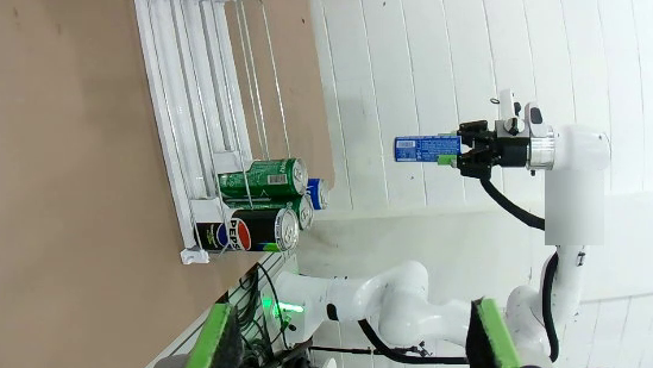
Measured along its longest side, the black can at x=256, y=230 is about 137 mm.
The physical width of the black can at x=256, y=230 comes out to 53 mm.
